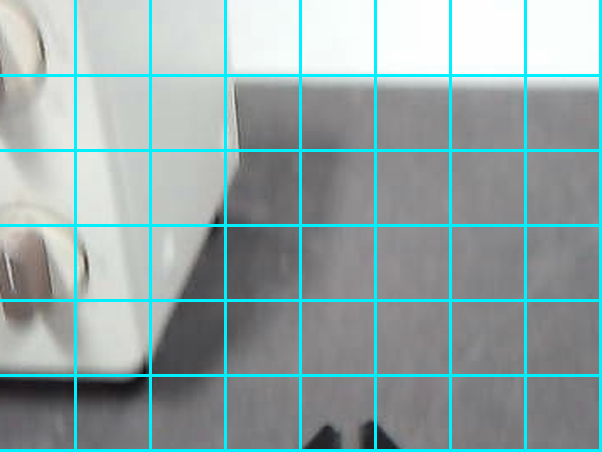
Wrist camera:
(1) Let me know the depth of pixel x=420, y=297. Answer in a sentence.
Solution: The z-distance from the camera to pixel x=420, y=297 is 0.389 meters.
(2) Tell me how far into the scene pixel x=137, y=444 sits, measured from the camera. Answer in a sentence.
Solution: The picture puts pixel x=137, y=444 at a depth of 0.301 meters.
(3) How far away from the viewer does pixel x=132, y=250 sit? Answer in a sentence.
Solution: The picture puts pixel x=132, y=250 at a depth of 0.279 meters.
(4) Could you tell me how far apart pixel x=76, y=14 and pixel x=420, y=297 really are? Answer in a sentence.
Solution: The distance of pixel x=76, y=14 from pixel x=420, y=297 is about 0.225 meters.
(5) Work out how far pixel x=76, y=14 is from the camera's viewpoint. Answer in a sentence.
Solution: Pixel x=76, y=14 has a depth from the camera of 0.234 meters.
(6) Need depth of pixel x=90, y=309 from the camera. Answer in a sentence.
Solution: Pixel x=90, y=309 sits 0.284 meters from the camera.
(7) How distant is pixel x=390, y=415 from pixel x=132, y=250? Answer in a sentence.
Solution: Pixel x=132, y=250 and pixel x=390, y=415 are 0.124 meters apart.
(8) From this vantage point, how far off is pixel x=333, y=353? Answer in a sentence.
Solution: Pixel x=333, y=353 appears at a camera distance of 0.350 meters.
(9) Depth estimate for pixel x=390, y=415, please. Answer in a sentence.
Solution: Pixel x=390, y=415 sits 0.311 meters from the camera.
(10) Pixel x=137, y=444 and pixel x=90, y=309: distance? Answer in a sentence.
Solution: The 3D distance between pixel x=137, y=444 and pixel x=90, y=309 comes to 0.060 meters.
